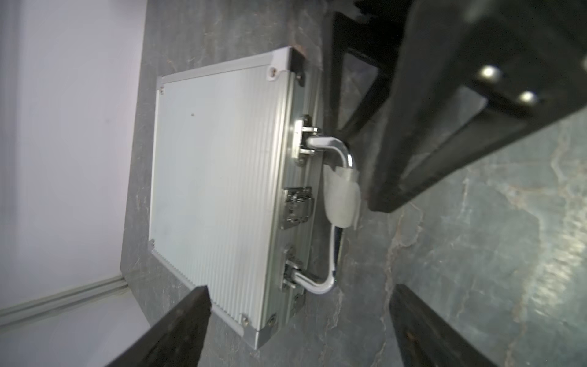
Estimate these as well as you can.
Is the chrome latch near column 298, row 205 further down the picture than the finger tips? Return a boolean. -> False.
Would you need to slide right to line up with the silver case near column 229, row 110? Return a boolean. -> False
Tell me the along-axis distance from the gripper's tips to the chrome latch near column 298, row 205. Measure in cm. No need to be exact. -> About 7 cm.
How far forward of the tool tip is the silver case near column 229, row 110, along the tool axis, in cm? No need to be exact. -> About 11 cm.
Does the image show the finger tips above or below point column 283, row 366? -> Above.
